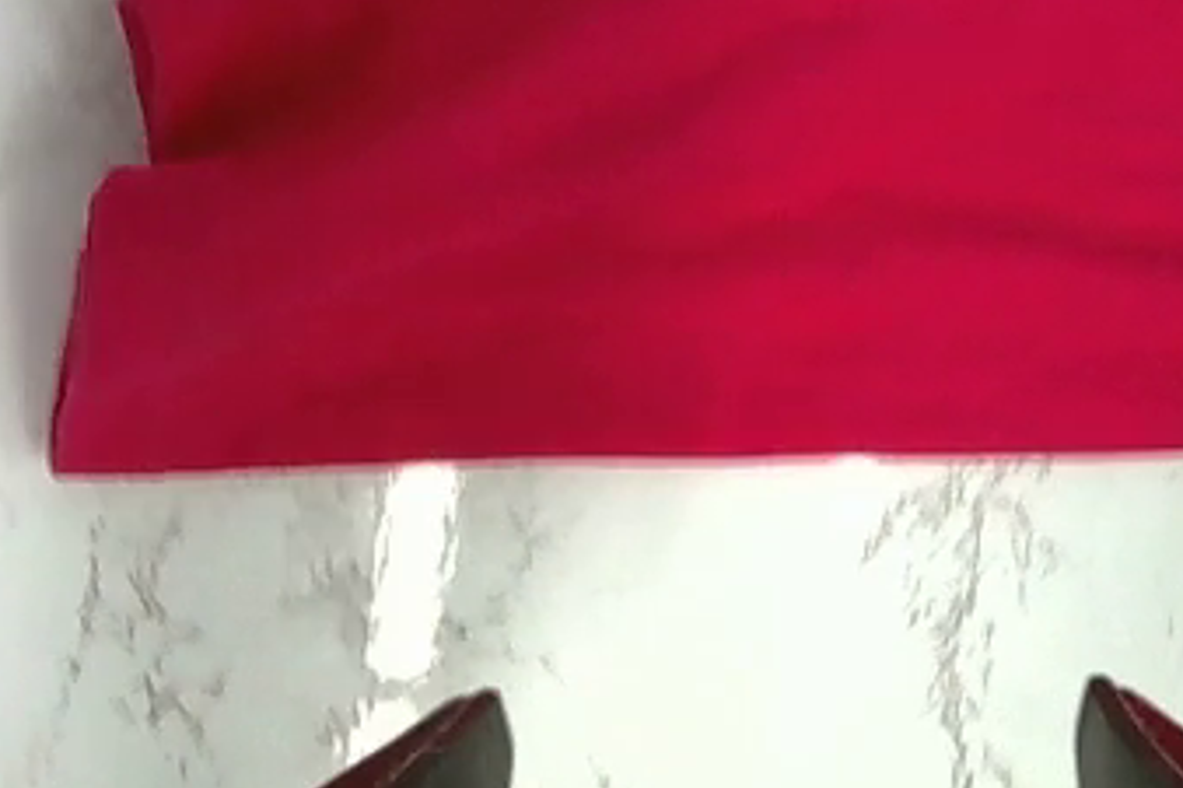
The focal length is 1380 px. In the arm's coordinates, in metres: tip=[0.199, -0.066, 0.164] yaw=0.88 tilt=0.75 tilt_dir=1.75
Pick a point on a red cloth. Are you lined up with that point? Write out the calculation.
Red cloth: pixel (652, 71)
Going straight down, the gripper lands at: (380, 407)
Gap right in the image ≈ 0.064 m
Gap up in the image ≈ 0.066 m
Image right, in the arm's axes = (cos(yaw), sin(yaw)) = (cos(0.88), sin(0.88)) = (0.637, 0.771)
Image up, in the arm's axes = (-sin(yaw), cos(yaw)) = (-0.771, 0.637)
Move = gap right × image right + gap up × image up = 0.064 × (0.637, 0.771) + 0.066 × (-0.771, 0.637) = (-0.010, 0.091) m
New position = tip + move = (0.199, -0.066) + (-0.010, 0.091) = (0.189, 0.025) m
Distance to move = √((-0.010)² + 0.091²) = 0.092 m
Lined up (within 0.02 m)? 0.092 ≥ 0.02, so no
